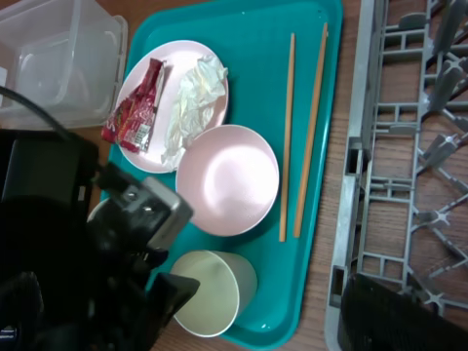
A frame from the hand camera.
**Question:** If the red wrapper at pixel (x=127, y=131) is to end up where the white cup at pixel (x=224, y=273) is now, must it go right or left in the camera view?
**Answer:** Right.

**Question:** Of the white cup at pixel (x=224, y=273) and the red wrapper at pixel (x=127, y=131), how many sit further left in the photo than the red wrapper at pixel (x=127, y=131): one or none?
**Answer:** None.

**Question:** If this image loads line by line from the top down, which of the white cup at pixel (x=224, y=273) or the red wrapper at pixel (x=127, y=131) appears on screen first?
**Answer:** The red wrapper.

